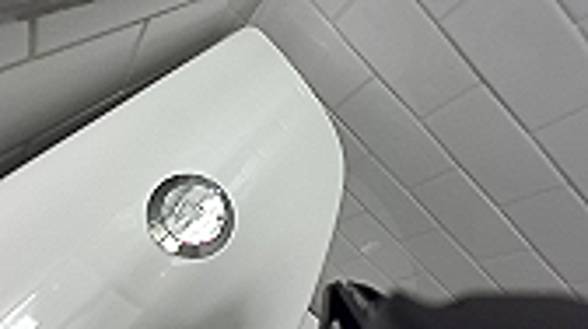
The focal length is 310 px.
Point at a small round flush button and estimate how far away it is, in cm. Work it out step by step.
Position in the image: (190, 211)
Opposite edges: (148, 217), (232, 217)
Size in pixels = 232 - 148 = 84 px
True size ~ 5.6 cm
Distance = focal length * true size / size in pixels = 310 * 5.6 / 84 = 20.7 cm
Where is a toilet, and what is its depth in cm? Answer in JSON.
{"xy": [169, 215], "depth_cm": 20.3}
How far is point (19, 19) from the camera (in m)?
0.129
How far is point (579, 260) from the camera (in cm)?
38.7
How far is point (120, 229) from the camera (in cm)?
18.4
